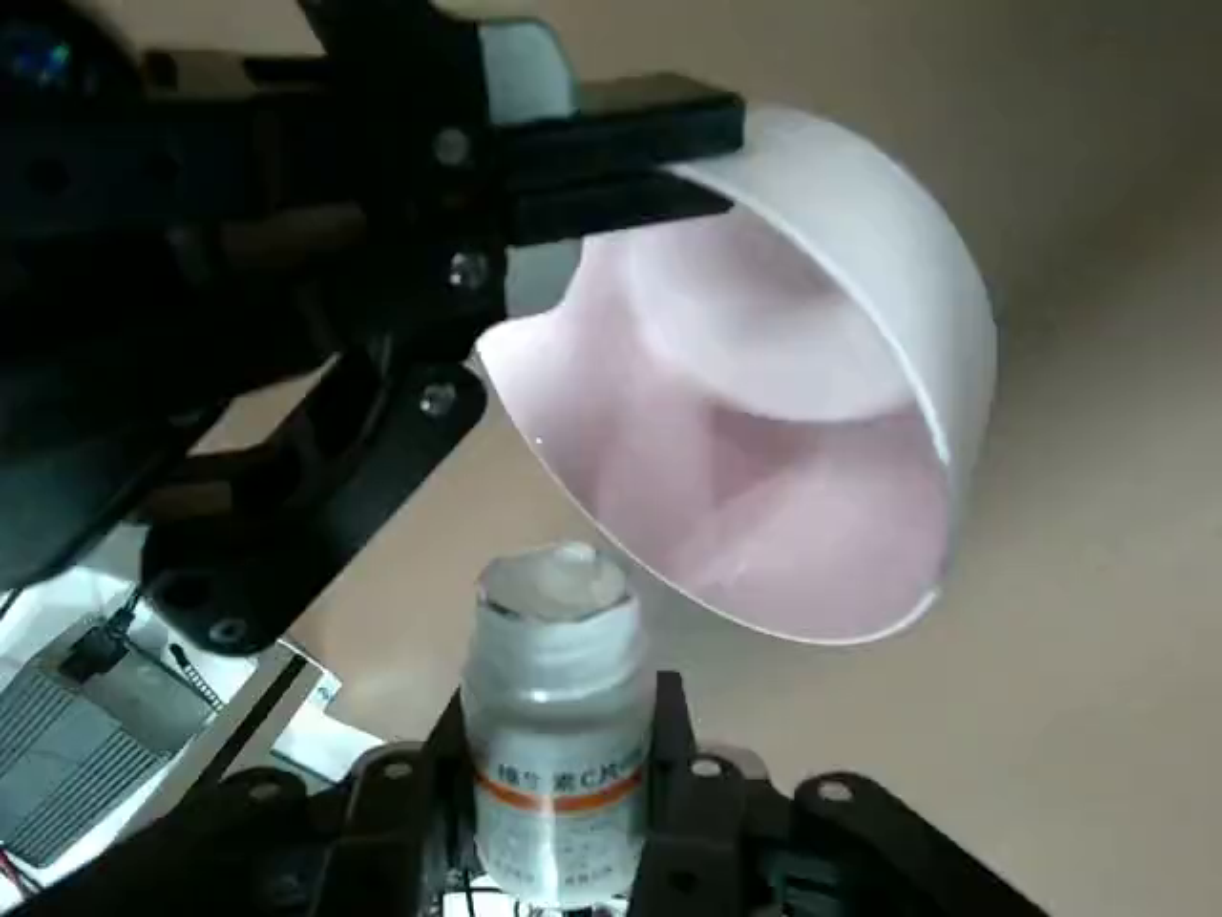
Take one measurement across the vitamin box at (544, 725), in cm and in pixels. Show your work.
Real size ≈ 3.0 cm
Edge pixels: (464, 725), (650, 725)
Size in the image = 650 - 464 = 186 px
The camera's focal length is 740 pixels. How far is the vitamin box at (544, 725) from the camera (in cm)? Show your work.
Depth = focal length × real size / size in the image = 740 × 3.0 / 186 = 11.9 cm
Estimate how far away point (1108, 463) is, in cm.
38.1
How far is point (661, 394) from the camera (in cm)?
21.7
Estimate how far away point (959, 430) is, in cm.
11.8
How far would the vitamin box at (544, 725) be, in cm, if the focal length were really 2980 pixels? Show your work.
Depth = focal length × real size / size in the image = 2980 × 3.0 / 186 = 48.1 cm
